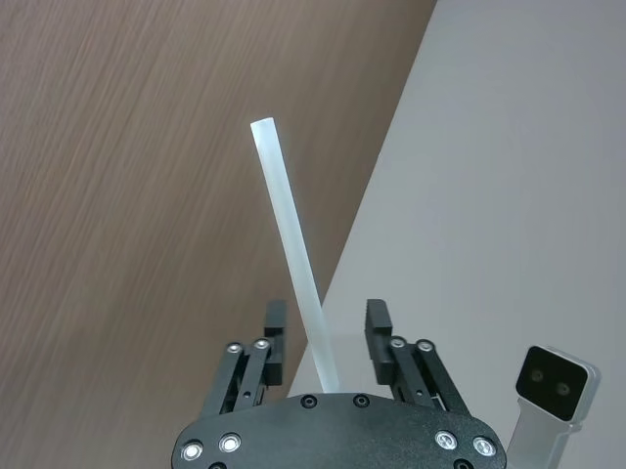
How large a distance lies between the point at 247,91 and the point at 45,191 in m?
0.232

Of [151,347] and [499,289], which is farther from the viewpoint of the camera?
[499,289]

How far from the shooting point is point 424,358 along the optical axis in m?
0.155

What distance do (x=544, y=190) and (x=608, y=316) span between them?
0.724ft

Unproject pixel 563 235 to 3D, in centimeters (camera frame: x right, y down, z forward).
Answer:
(41.4, -0.1, 62.8)

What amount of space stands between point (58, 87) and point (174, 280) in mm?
220

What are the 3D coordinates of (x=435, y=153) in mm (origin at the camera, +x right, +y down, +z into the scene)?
(241, -161, 750)

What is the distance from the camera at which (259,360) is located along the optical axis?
0.154 m

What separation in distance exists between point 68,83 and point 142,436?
15.58 inches

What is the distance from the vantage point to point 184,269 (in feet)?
1.402

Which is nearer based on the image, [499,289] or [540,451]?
[540,451]

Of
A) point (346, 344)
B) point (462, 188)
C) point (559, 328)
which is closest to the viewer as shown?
point (559, 328)

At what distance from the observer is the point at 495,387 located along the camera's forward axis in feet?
2.102

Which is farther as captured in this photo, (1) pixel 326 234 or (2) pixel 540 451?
(1) pixel 326 234

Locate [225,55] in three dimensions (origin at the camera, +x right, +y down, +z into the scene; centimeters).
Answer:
(-8.6, -18.1, 38.1)

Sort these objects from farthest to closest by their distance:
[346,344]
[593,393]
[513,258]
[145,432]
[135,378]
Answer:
[346,344] > [513,258] > [145,432] > [135,378] > [593,393]

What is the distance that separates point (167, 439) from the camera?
50.2 centimetres

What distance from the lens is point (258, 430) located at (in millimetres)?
125

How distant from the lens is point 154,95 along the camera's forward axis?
329 mm

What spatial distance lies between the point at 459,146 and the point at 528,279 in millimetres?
274

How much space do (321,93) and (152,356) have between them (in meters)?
0.413

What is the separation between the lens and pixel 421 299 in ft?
2.376

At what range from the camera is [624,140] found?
0.611 metres
